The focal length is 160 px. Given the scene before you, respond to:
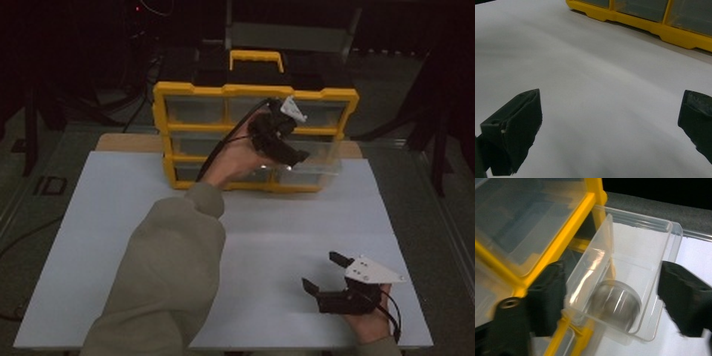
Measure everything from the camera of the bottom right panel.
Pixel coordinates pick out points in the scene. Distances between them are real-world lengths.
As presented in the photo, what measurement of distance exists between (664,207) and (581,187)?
1.233 metres

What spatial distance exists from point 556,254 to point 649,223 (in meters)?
0.106

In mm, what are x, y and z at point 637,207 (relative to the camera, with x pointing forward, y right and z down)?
(1254, 349, -471)

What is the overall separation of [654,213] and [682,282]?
1.264m

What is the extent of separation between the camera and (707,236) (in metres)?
1.025

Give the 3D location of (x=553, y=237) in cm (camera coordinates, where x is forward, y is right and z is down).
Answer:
(14.8, -3.6, -2.7)

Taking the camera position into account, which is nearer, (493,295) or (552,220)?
(493,295)

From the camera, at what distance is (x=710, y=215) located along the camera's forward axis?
1.109 m

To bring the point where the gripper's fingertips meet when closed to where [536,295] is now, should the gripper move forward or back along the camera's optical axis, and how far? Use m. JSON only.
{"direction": "back", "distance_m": 0.041}

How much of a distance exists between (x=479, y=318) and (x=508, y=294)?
2.3 centimetres

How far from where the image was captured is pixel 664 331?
11.08 inches

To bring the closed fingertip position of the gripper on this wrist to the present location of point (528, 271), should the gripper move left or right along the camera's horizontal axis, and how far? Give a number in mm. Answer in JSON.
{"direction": "left", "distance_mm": 65}

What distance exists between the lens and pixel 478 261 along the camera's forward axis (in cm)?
9.2

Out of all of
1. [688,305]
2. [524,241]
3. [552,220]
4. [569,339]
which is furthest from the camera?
[569,339]

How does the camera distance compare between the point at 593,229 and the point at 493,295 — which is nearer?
the point at 493,295

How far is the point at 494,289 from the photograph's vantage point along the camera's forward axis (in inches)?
4.29

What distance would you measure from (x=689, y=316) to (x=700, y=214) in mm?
1340

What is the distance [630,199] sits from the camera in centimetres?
131.4

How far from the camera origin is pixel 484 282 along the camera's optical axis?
0.336ft

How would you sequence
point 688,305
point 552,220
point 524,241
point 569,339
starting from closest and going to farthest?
point 688,305, point 524,241, point 552,220, point 569,339

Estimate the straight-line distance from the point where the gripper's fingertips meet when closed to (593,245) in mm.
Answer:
74

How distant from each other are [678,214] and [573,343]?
1222 mm

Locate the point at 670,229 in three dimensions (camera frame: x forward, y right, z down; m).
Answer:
(0.158, 0.077, -0.037)

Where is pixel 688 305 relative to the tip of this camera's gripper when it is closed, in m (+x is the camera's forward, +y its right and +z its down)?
(-0.041, 0.029, 0.011)

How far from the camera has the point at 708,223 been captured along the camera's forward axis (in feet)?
3.551

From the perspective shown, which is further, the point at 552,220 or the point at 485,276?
the point at 552,220

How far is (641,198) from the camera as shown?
130.0cm
